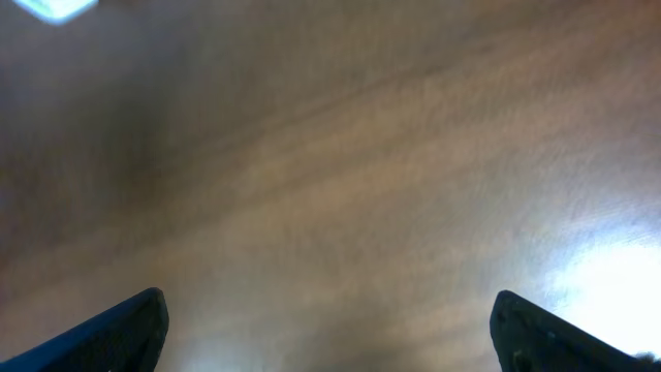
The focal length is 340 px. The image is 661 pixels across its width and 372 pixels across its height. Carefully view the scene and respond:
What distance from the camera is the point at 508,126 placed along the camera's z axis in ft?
1.07

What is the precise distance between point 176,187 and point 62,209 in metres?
0.18

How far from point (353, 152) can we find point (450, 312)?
7.44 inches

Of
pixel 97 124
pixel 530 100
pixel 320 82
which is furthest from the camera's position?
pixel 97 124

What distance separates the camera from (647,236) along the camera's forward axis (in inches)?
11.67

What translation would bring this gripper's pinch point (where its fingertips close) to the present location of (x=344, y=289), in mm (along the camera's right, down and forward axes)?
(18, 77, 260)

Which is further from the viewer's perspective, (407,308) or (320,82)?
(320,82)

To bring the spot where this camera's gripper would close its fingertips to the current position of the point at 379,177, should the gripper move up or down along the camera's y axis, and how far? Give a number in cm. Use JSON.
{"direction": "up", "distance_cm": 4.3}

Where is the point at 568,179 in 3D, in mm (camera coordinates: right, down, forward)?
(227, -5, 312)

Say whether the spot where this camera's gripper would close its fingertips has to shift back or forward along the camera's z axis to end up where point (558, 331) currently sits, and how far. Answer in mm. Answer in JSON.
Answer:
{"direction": "back", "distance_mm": 25}

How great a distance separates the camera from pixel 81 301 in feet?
1.42

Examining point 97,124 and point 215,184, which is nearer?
point 215,184

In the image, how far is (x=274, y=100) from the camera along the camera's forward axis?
38.5 centimetres

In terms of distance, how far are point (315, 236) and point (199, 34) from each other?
286mm

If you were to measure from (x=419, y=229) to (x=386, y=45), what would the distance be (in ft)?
0.65

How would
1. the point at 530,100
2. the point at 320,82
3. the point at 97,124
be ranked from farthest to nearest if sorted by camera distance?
the point at 97,124
the point at 320,82
the point at 530,100

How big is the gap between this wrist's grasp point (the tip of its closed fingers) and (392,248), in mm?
262

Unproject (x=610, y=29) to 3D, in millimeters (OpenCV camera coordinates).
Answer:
(265, -145, 310)

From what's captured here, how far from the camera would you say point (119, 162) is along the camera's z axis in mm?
430

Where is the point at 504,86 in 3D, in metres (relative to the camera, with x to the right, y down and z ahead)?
(0.175, -0.097, 0.329)

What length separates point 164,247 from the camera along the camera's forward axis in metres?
0.41

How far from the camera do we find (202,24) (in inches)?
16.24

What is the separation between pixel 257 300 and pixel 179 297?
4.02 inches

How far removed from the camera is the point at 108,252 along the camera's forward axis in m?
0.43

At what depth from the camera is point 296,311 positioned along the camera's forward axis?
1.200ft

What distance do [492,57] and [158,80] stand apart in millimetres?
390

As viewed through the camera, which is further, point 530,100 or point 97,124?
point 97,124
